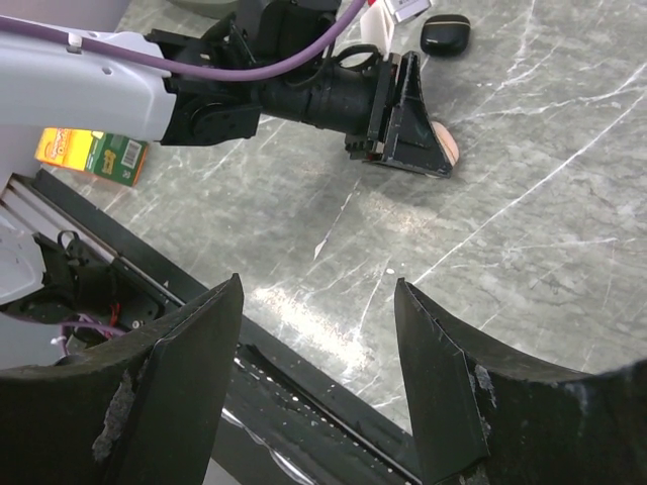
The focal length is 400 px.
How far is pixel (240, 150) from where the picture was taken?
20.6 in
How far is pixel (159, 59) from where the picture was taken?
10.4 in
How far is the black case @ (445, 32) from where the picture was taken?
17.1 in
